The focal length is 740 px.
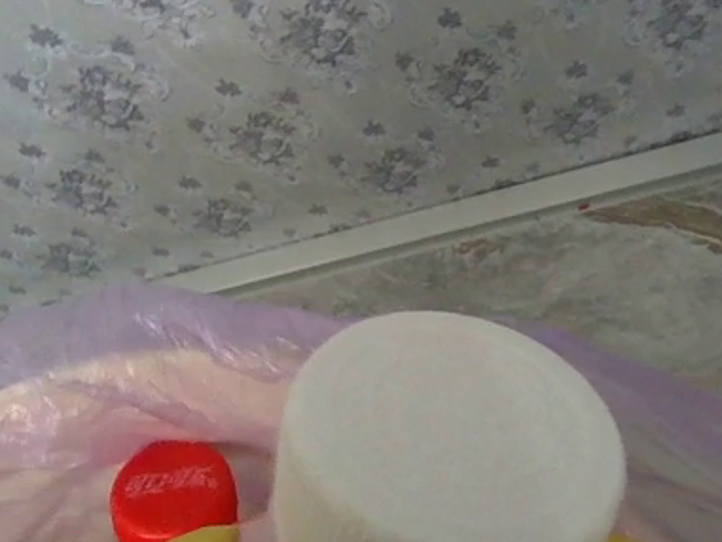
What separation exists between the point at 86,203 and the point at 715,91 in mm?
382

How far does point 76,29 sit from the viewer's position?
1.094 feet

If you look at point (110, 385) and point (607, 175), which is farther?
point (607, 175)

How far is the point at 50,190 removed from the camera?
0.44 m

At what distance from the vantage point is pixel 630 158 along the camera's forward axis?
18.27 inches

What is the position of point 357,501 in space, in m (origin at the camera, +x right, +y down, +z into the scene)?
(0.000, 0.020, 0.065)

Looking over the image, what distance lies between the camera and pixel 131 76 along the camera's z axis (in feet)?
1.19

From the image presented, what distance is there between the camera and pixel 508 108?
420mm

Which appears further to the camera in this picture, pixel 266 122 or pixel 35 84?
pixel 266 122

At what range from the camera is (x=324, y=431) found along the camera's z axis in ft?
0.23

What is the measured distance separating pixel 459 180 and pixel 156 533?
0.34 meters

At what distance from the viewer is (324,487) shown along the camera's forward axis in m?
0.07

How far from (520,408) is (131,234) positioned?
452 mm

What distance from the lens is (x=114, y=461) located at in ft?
0.60

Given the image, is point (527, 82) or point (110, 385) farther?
point (527, 82)

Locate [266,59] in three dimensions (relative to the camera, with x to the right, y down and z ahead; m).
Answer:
(-0.046, -0.103, 0.365)

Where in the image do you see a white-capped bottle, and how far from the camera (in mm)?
(448,459), 68 mm

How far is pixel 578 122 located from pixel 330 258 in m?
0.18
